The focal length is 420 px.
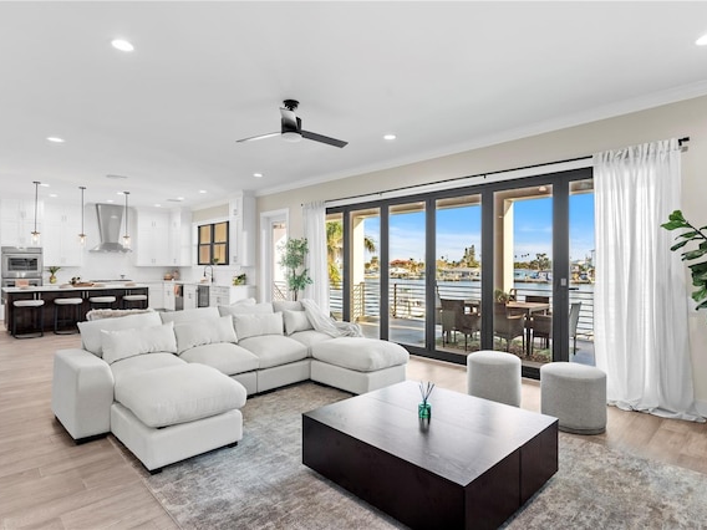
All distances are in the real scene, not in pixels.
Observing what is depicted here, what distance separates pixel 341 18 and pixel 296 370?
3274 mm

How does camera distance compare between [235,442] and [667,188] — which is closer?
[235,442]

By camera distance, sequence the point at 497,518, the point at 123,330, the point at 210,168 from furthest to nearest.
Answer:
the point at 210,168, the point at 123,330, the point at 497,518

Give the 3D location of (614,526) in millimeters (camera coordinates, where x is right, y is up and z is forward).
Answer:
(1293, -1299, 2075)

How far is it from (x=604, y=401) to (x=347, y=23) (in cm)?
329

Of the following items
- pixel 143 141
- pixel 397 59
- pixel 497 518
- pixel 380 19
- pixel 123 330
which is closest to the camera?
pixel 497 518

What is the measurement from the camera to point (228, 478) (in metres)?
2.56

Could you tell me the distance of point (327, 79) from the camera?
342cm

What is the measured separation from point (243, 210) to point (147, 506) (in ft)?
22.3

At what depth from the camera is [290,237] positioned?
779 cm

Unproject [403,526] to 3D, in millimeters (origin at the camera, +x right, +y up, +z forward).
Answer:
(250, -1299, 2090)

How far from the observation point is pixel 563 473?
259 cm

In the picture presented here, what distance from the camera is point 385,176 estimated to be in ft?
20.5

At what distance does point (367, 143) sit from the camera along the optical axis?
17.3ft

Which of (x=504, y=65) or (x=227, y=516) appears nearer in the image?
(x=227, y=516)

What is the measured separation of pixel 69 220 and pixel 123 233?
46.3 inches

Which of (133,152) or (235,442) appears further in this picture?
(133,152)

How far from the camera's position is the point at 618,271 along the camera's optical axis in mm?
3899

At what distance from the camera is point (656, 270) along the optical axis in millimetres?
3648

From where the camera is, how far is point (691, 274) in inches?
135

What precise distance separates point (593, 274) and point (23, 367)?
6738mm

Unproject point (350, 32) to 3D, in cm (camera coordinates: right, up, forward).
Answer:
(-2, 151, 274)

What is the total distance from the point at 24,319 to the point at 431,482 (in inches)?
333
